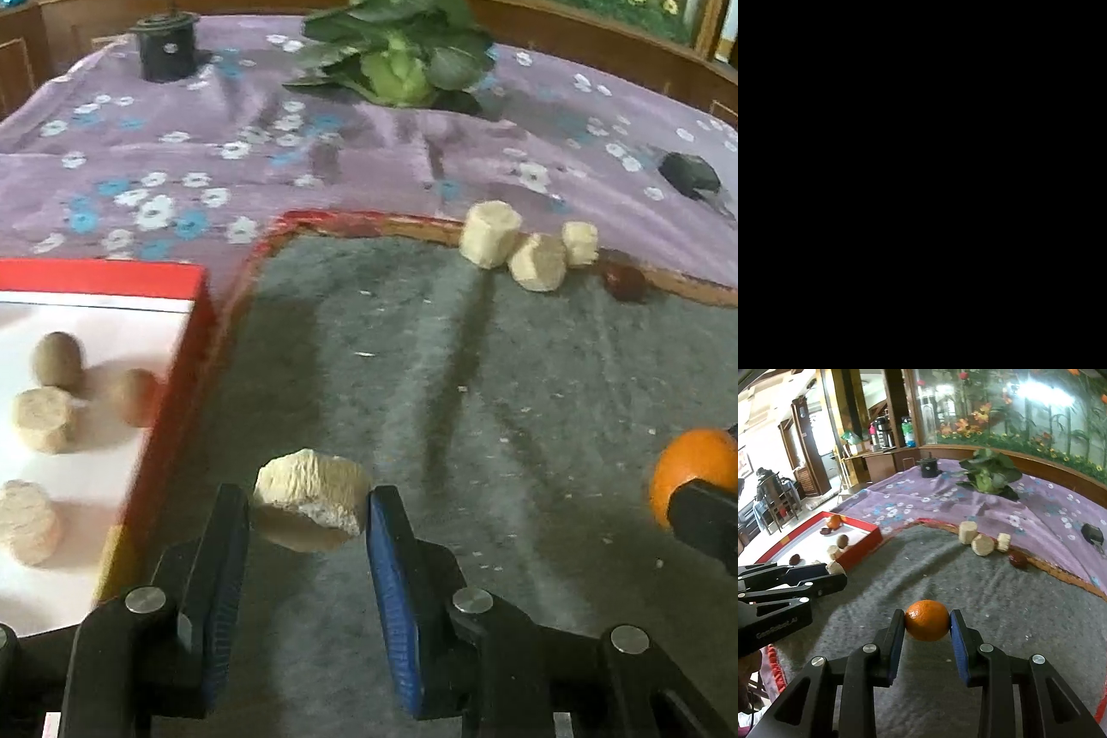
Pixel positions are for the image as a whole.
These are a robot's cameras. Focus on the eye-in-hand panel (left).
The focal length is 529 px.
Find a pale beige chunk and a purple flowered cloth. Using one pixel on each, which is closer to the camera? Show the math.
Pale beige chunk: at (309, 510), depth ≈ 11.3 cm
Purple flowered cloth: at (226, 160), depth ≈ 34.3 cm
Compare the depths: 11.3 < 34.3
Closer: pale beige chunk
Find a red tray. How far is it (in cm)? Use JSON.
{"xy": [174, 417], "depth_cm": 19.2}
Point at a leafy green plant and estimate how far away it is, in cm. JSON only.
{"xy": [396, 48], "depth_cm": 35.8}
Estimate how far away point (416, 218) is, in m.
0.29
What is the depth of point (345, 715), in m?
0.14
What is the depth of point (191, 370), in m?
0.21
